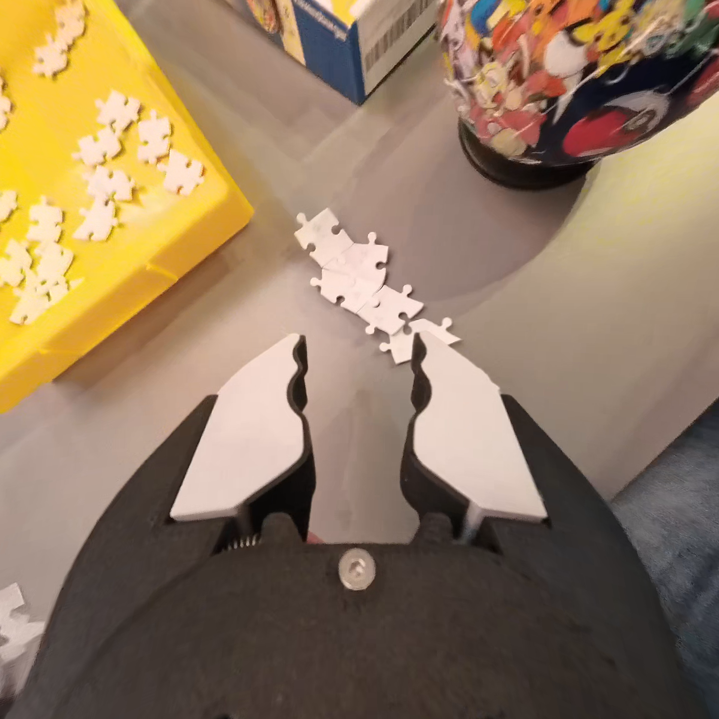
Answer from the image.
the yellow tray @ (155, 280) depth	17 centimeters.
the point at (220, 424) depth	8 centimeters.
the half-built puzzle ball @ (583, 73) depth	10 centimeters.
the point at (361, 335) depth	19 centimeters.
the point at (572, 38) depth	10 centimeters.
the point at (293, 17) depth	18 centimeters.
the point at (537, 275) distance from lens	18 centimeters.
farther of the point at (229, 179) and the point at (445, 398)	The point at (229, 179).
